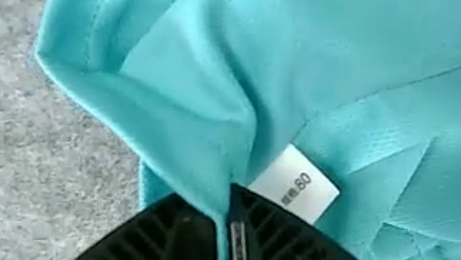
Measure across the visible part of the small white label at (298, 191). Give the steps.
True span: about 1.8 cm
Opposite edges: (269, 164), (321, 214)
Span in the image = sqrt((321 - 269)^2 + (214 - 164)^2) = 72 px
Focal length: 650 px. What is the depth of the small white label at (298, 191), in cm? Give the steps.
Distance = focal length * true span / span in the image = 650 * 1.8 / 72 = 16.2 cm
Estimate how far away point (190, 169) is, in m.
0.137
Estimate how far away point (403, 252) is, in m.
0.174
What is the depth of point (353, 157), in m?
0.158
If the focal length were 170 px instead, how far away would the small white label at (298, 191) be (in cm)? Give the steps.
Distance = focal length * true span / span in the image = 170 * 1.8 / 72 = 4.2 cm
